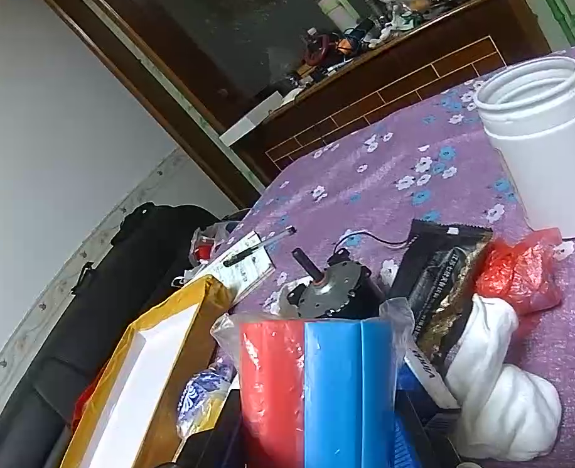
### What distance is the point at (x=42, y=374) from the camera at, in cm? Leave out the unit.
111.8

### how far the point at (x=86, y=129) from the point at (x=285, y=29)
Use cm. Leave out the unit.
104.7

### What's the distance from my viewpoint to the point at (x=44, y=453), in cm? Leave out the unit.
96.8

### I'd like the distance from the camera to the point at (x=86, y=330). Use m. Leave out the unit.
1.272

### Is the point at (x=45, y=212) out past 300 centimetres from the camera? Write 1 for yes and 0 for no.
0

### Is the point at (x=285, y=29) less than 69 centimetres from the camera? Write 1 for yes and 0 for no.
0

